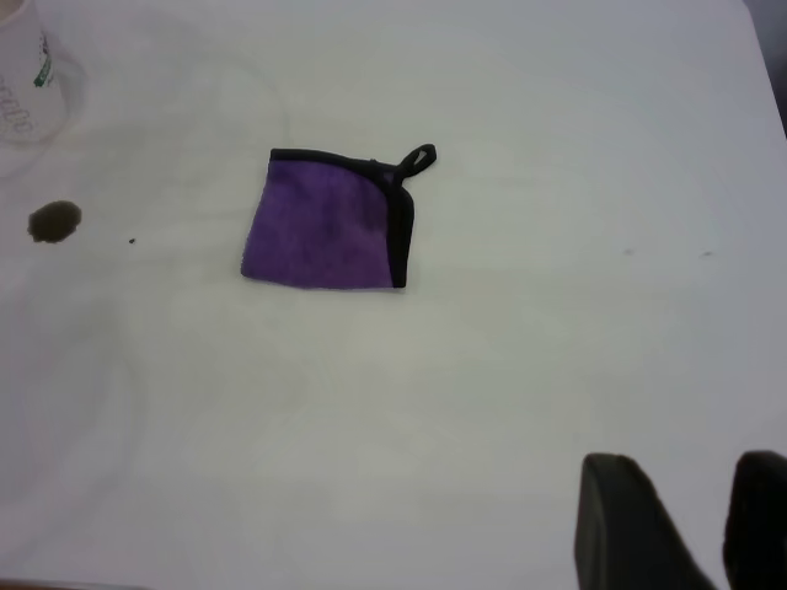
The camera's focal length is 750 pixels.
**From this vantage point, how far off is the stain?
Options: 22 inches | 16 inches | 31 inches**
22 inches

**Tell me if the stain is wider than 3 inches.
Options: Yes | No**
No

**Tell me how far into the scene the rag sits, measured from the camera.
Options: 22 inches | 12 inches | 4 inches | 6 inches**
22 inches

